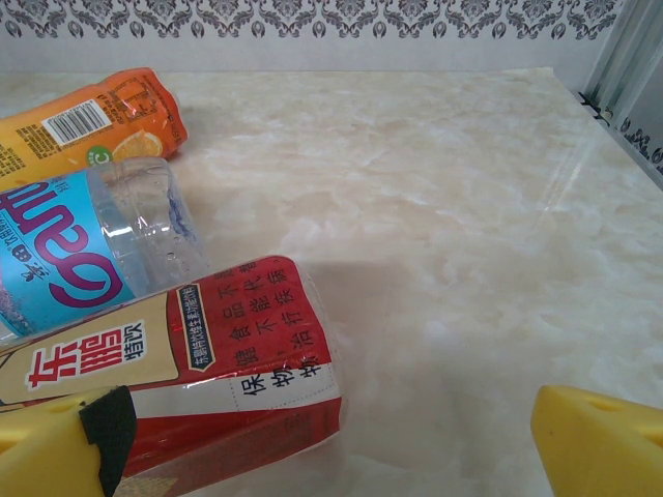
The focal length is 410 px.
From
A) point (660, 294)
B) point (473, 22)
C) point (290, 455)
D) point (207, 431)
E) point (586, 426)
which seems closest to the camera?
point (586, 426)

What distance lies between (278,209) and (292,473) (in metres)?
0.163

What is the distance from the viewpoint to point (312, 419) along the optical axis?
136mm

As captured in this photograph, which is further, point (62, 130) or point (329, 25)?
point (329, 25)

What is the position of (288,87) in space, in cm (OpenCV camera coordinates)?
(-4.2, -16.3, 39.9)

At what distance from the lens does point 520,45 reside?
1.348ft

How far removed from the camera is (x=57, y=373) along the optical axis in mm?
121

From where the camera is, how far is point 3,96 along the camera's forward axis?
382 mm

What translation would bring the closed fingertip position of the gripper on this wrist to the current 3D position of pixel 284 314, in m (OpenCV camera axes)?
(-0.016, -0.015, 0.042)

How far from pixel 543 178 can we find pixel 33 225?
313mm

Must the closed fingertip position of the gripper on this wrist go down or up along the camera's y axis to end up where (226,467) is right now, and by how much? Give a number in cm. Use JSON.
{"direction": "down", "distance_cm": 3.8}

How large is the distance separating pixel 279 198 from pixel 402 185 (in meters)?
0.089

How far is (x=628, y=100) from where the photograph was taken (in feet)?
1.353

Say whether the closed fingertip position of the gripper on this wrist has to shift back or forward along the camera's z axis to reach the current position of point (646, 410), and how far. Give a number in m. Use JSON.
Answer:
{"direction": "back", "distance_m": 0.017}

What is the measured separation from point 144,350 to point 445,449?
126 millimetres

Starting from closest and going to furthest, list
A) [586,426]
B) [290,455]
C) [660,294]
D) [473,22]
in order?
[586,426], [290,455], [660,294], [473,22]

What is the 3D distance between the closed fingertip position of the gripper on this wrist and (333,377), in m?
0.036

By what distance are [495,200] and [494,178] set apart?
0.026 metres

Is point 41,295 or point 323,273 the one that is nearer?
point 41,295

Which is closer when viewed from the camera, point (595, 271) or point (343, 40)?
point (595, 271)

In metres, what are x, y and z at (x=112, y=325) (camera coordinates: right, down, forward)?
(-0.072, 0.024, 0.133)

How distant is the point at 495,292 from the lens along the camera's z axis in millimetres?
227

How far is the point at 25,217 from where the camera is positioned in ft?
0.535

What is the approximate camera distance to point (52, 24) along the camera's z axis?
0.390m

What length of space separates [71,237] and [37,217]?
16mm

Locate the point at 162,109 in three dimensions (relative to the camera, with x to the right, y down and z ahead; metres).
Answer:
(-0.115, -0.097, 0.274)

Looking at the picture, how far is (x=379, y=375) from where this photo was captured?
0.192 metres
